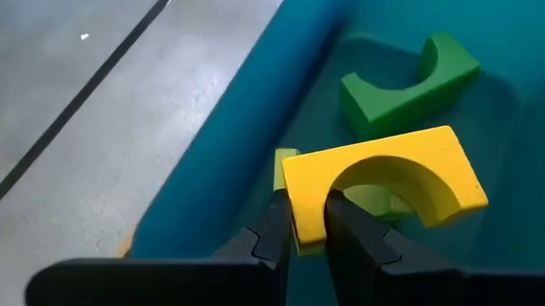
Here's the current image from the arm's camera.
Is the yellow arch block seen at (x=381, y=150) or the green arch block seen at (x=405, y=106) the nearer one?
The yellow arch block.
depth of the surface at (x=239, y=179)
Approx. 14 centimetres.
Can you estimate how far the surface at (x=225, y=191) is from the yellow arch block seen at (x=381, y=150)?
Approx. 7 centimetres.
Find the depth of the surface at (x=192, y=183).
Approx. 11 centimetres.
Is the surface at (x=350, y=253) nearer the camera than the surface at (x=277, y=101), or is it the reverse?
The surface at (x=350, y=253).
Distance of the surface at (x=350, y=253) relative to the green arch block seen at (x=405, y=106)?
Approx. 9 centimetres.
